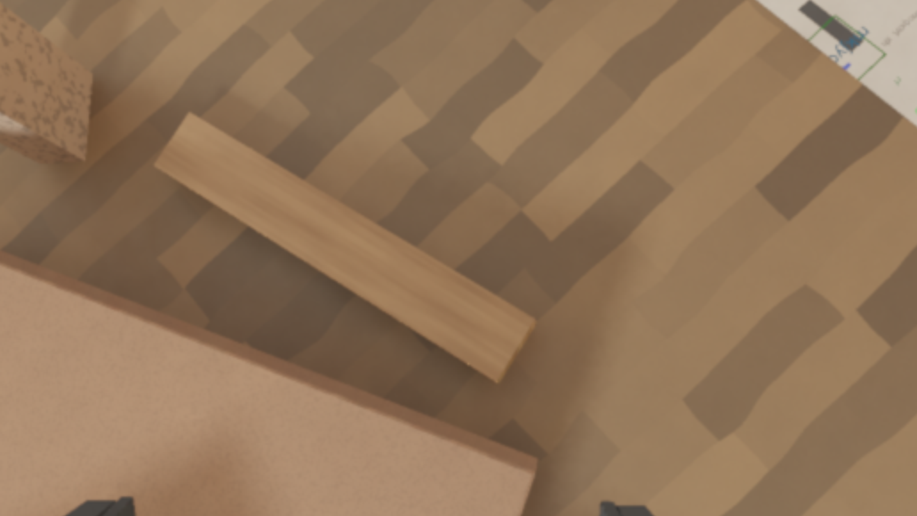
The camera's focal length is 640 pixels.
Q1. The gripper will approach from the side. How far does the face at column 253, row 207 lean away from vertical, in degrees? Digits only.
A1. 90

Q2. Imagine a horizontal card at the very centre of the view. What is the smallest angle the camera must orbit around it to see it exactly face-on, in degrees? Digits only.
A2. 16

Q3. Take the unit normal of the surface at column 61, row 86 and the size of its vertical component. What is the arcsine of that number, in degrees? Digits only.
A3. 0

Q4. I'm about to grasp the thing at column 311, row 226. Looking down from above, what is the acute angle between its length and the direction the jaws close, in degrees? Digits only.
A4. 32

